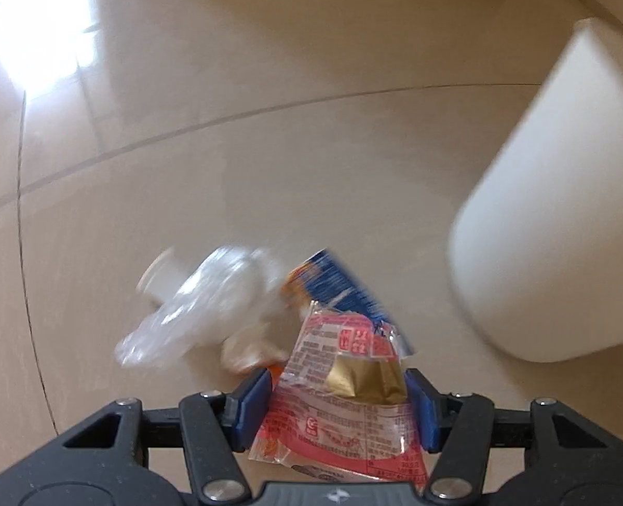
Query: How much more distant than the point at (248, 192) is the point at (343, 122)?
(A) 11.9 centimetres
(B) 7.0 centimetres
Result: B
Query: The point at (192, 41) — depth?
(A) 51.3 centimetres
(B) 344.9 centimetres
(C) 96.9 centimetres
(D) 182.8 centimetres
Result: A
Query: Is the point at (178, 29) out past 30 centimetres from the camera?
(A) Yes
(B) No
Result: A
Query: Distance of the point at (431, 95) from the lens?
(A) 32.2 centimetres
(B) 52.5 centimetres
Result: B
